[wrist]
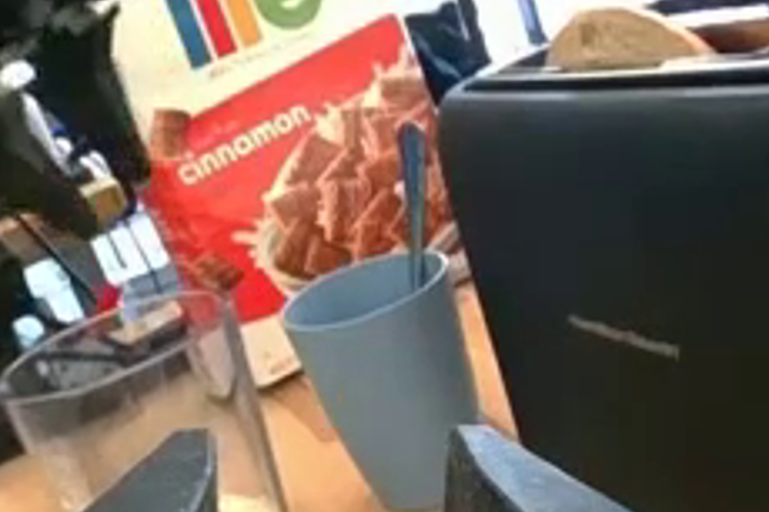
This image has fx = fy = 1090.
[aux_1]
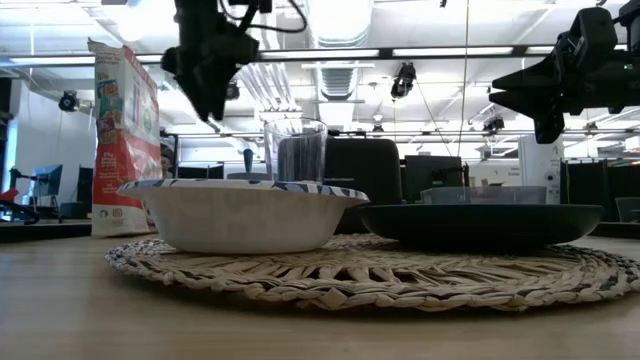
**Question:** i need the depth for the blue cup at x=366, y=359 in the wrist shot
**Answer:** It's roughly 18.1 in from the lens.

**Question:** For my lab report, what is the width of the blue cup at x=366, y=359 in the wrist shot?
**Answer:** Somewhere near 2.5 in.

